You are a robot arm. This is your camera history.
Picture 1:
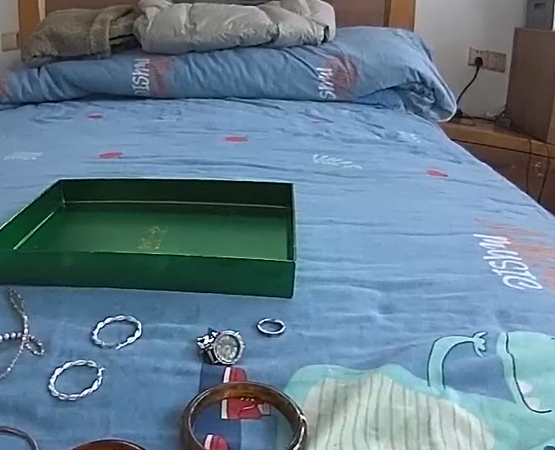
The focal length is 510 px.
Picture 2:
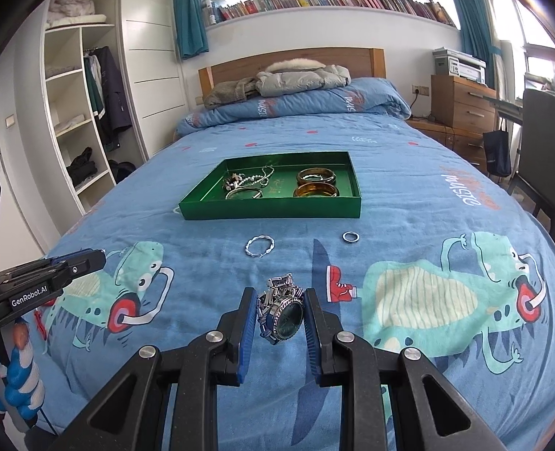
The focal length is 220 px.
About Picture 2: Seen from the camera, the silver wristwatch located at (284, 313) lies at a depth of 105 millimeters.
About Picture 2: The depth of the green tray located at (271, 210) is 334 millimeters.
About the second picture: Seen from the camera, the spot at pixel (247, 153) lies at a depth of 656 millimeters.
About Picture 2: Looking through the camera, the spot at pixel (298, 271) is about 249 millimeters away.
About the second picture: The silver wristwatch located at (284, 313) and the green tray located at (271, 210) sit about 239 millimeters from each other.
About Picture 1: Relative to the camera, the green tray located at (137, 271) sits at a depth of 426 millimeters.
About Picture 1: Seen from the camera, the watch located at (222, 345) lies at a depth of 359 millimeters.
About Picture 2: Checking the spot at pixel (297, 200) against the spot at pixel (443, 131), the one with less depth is the spot at pixel (297, 200).
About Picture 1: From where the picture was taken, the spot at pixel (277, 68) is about 1490 millimeters away.
